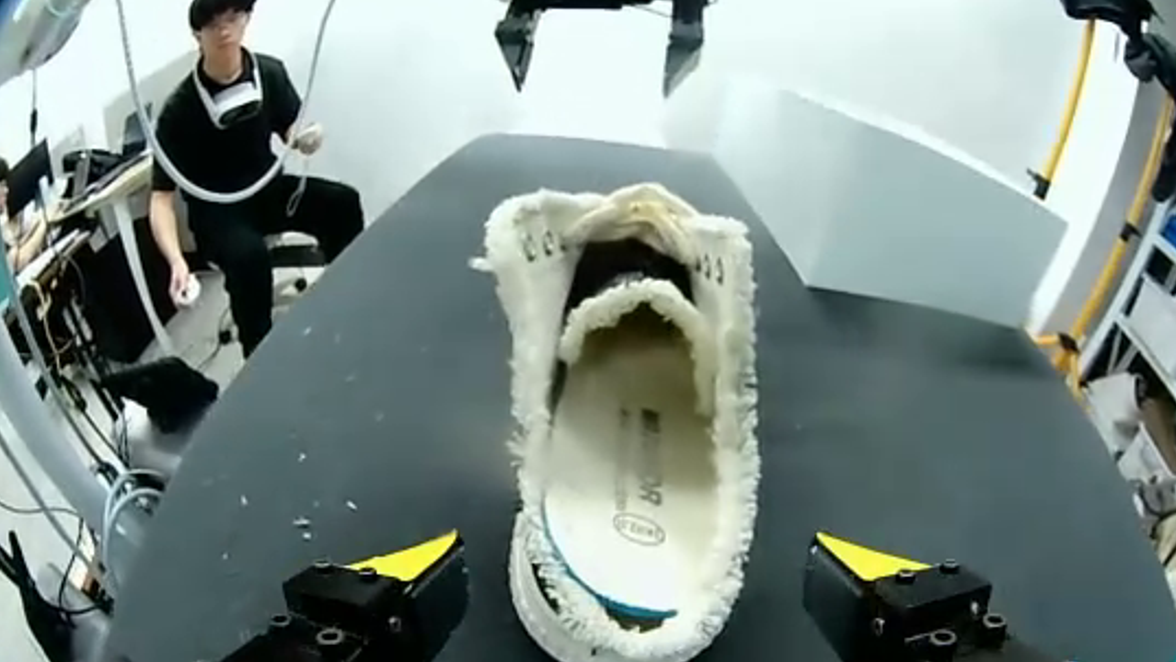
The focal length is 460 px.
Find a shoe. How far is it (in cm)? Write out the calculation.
Pixel: (627, 290)
Edges: (518, 439), (754, 423)
Apparent size = √((754 - 518)² + (439 - 423)²) = 237 px
Actual size ≈ 7.1 cm
Distance from the camera = focal length × actual size / apparent size = 460 × 7.1 / 237 = 13.8 cm
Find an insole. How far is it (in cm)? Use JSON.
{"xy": [631, 476], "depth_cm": 15.6}
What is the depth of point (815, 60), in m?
1.144
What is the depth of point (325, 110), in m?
1.195
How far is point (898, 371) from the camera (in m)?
0.282
